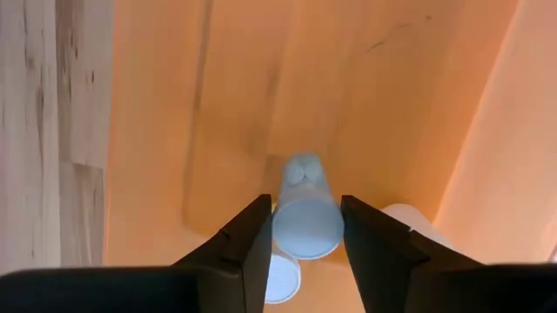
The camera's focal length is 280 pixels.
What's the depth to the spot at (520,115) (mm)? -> 167 mm.
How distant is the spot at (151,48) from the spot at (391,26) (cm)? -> 13.7 cm.
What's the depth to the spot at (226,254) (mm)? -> 62 mm.
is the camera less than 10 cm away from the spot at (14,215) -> Nope.
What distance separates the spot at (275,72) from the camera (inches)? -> 6.5 in.
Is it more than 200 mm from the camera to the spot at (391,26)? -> Nope.
